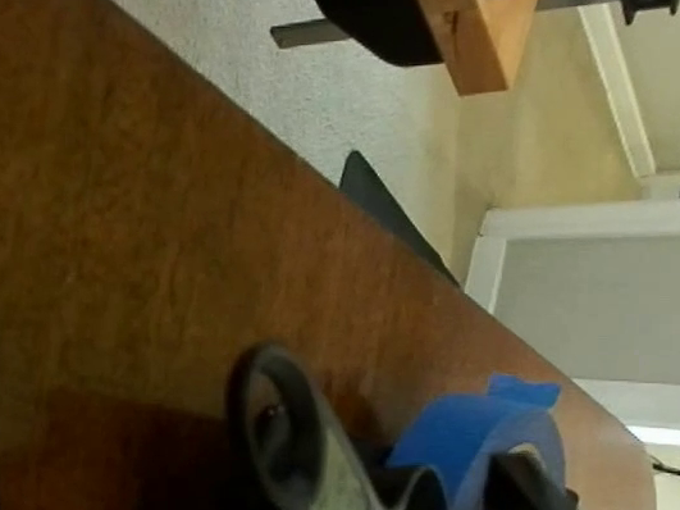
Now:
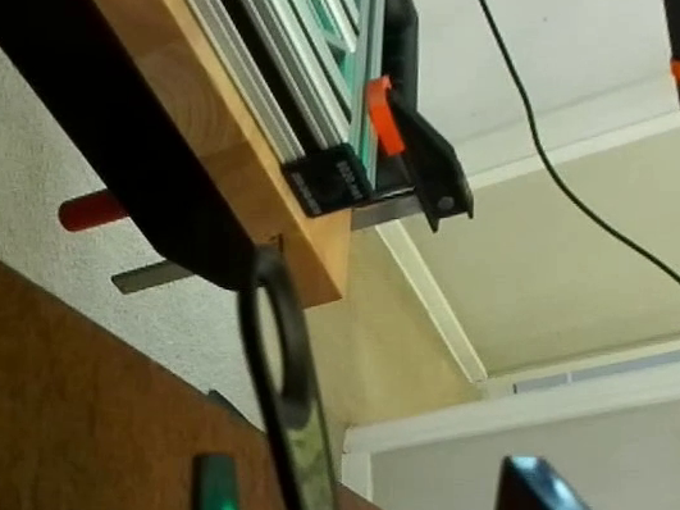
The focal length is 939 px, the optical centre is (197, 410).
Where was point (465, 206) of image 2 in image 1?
[669, 0]
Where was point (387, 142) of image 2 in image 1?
out of view
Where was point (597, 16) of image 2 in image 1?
out of view
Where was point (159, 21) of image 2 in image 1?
out of view
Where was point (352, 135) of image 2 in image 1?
out of view
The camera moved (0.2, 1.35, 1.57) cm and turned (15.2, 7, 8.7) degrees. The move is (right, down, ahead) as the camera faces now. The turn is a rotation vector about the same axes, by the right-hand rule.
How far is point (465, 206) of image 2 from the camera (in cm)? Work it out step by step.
Match in image 1: (669, 0)
Lens distortion: small
Corrected for the turn = (669, 0) rotated by (-15.2, -7, -8.7) degrees = (462, 234)
Disparity in y = 234 - 206 = 28 px
Pixels from centre = 234 - 410 = -176 px
Depth = (focal length · move down - pixels from centre · move ahead) / disparity = (939 · 1.35 - (-176) · 1.57) / 28 = (1267.65 - (-276.32)) / 28 = 1543.97 / 28 = 55.1 cm
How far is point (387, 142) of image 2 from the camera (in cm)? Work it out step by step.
Match in image 1: out of view, so can't triangulate
Estimated depth ≈ 51.9 cm
